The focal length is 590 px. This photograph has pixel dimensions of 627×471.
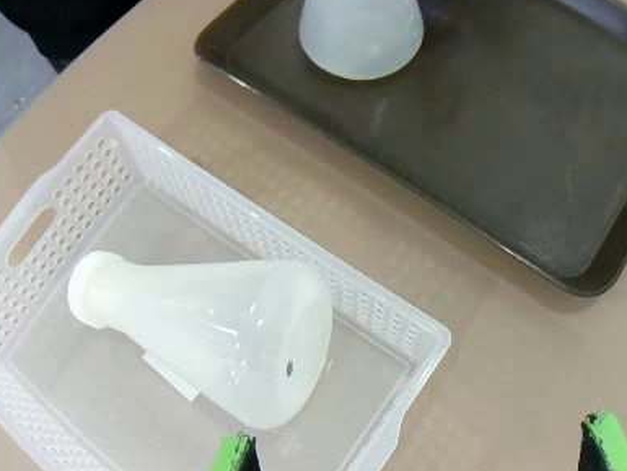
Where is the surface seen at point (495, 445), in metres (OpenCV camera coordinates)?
(0.121, 0.142, 0.367)

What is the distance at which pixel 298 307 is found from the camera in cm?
33.5

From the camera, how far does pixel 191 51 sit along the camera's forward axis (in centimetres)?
51.8

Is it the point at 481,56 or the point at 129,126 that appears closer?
the point at 129,126

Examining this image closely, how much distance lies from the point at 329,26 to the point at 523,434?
1.097 ft

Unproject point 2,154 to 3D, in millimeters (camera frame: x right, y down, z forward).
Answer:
(-293, -79, 499)

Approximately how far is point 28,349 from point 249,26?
332mm

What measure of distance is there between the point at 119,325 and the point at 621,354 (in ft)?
1.151

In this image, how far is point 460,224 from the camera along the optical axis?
1.425 feet

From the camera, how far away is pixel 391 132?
0.461 meters

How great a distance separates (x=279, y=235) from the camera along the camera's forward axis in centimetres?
36.5

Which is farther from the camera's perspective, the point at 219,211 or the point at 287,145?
the point at 287,145

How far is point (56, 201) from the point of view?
1.318 ft

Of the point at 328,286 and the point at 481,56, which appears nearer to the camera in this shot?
the point at 328,286

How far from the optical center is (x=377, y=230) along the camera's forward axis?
0.434 m

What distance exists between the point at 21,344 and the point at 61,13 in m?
0.482

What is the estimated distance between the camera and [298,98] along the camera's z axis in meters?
0.482

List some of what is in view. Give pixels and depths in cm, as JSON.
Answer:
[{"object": "tray", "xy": [559, 152], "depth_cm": 44.1}]
